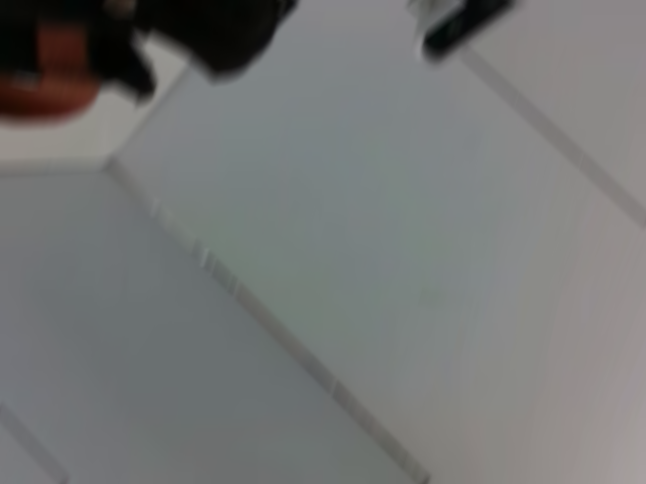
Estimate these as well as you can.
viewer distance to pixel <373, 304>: 77.1 centimeters
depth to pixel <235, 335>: 71.7 centimeters
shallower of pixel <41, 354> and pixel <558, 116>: Pixel <41, 354>
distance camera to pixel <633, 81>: 68.3 centimeters
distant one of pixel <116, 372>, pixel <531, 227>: Pixel <531, 227>
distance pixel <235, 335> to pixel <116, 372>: 20.1 centimeters
